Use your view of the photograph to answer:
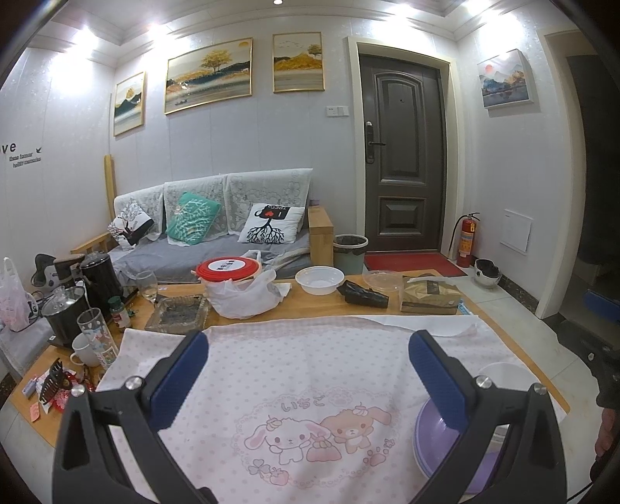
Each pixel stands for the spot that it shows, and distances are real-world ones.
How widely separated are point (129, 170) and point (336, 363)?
236.5cm

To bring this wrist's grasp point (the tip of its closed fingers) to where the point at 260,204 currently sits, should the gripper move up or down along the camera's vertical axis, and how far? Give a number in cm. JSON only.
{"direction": "up", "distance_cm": 45.7}

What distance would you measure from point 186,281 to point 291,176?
3.341 ft

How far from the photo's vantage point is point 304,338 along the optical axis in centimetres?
49.8

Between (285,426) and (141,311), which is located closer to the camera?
(285,426)

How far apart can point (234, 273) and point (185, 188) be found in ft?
4.861

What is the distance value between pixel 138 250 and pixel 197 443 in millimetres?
1742

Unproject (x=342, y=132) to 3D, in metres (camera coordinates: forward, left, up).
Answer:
(1.650, -0.262, 1.021)

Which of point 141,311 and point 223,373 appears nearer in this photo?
point 223,373

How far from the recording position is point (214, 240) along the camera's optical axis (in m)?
1.615

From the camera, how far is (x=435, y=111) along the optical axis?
173.1cm

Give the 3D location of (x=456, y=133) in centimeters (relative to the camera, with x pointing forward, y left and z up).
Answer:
(164.3, -136.1, 118.9)

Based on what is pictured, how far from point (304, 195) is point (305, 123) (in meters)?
0.588

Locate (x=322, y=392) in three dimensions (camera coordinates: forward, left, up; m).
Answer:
(0.359, -0.023, -0.220)

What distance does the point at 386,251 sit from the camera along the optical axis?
88.54 inches

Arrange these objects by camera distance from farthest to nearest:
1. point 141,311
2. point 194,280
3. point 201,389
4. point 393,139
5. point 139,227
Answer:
point 393,139
point 139,227
point 194,280
point 141,311
point 201,389

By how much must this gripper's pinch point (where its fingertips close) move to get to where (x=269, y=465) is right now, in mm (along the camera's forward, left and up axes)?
(100, 53, -239)

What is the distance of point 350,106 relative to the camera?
156.9 cm

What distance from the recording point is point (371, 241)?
2.200 meters

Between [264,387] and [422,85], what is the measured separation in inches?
102.36

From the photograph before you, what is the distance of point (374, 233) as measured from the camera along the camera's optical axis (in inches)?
85.90

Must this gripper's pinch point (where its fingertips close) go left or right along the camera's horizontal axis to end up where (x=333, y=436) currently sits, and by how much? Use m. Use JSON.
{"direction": "right", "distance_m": 0.036}

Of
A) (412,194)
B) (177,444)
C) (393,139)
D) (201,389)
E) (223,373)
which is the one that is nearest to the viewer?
(177,444)

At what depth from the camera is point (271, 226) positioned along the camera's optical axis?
152.3 centimetres

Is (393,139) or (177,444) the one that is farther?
(393,139)

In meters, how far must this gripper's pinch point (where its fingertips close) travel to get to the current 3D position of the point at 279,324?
0.426

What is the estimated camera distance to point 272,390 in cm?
36.3
